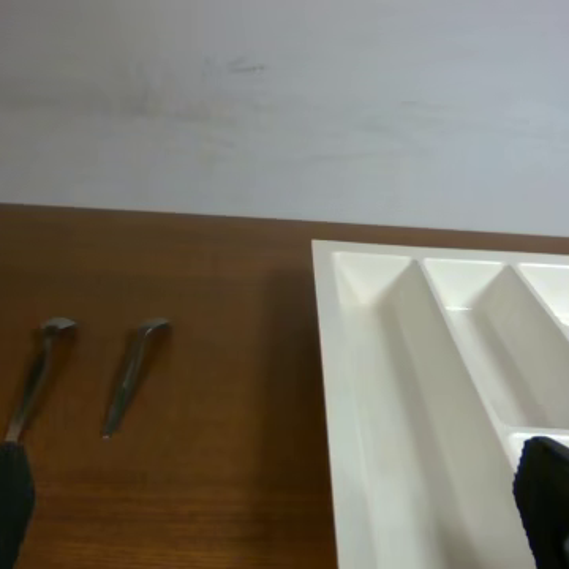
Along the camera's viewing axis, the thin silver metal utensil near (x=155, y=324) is 0.419m out.
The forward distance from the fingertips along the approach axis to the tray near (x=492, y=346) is 0.292m.
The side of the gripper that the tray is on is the right.
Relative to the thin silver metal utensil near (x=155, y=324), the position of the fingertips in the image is lower.
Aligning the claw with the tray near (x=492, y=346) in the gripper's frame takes 0.178m to the right and 0.162m down.
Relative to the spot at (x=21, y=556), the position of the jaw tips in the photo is higher.
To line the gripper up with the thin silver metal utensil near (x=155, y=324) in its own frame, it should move 0.101m to the left and 0.141m down.
